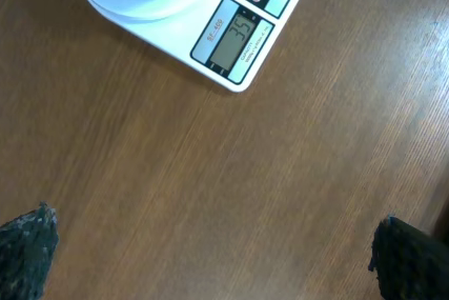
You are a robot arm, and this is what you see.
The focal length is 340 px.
gap fingertips the scale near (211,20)	25.5 centimetres.
